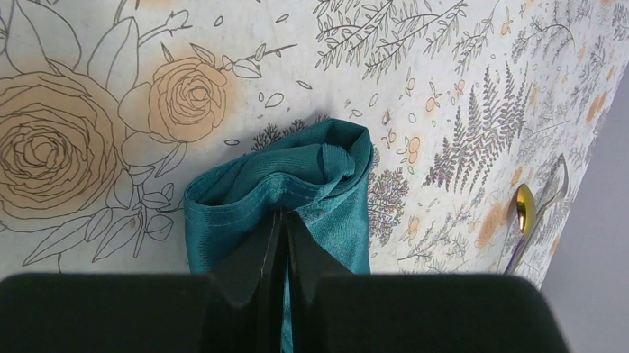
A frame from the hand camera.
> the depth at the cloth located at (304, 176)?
13.7 cm
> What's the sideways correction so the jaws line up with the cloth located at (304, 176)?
right 0.8 cm
